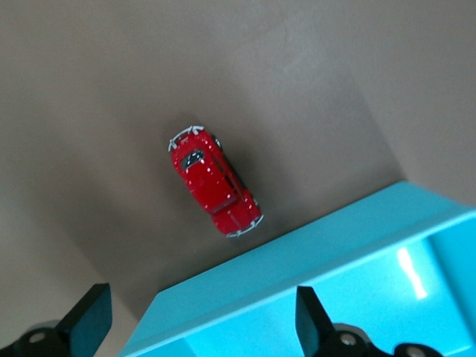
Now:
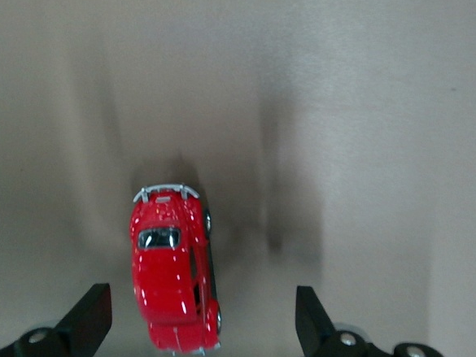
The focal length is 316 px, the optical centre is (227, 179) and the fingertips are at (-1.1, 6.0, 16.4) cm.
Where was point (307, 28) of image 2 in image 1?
out of view
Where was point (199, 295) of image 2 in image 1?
[231, 182]
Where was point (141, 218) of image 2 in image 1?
[177, 156]
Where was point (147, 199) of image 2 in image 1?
[176, 145]
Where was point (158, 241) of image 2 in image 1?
[192, 160]
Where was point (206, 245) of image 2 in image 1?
[222, 155]
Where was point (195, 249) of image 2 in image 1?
[216, 157]
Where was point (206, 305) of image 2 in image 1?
[240, 190]
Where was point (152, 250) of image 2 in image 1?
[191, 166]
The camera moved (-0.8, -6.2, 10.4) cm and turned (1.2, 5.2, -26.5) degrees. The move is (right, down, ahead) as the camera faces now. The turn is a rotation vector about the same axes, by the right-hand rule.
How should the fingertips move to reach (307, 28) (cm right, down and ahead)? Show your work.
Match in image 1: out of view, so can't triangulate
Depth by eye ≈ 16.8 cm
Right of the camera = (x - centre x) * depth / focal length = (307 - 227) * 16.8 / 316 = 4.3 cm
Down from the camera = (y - centre y) * depth / focal length = (28 - 179) * 16.8 / 316 = -8.0 cm
Offset = (right, down, depth) - fingertips = (4.3, -8.0, 16.8) - (-1.1, 6.0, 16.4) = (5.4, -14.0, 0.4) cm
Between the fingers? no
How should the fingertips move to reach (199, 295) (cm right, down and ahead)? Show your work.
Match in image 1: (231, 182)
Lens distortion: small
Corrected for the turn = (231, 182) rotated by (-1.2, -5.2, 26.5) degrees = (200, 183)
Parallax in y = 183 - 295 = -112 px
Pixels from centre = 183 - 179 = 4 px
Depth = (focal length * move down - pixels from centre * move ahead) / parallax = (316 * (-6.2) - 4 * 10.4) / (-112) = (-1959.2 - 41.6) / (-112) = -2000.8 / (-112) = 17.9 cm
Right of the camera = (x - centre x) * depth / focal length = (199 - 227) * 17.9 / 316 = -1.6 cm
Down from the camera = (y - centre y) * depth / focal length = (295 - 179) * 17.9 / 316 = 6.6 cm
Offset = (right, down, depth) - fingertips = (-1.6, 6.6, 17.9) - (-1.1, 6.0, 16.4) = (-0.5, 0.6, 1.5) cm
Between the fingers? maybe
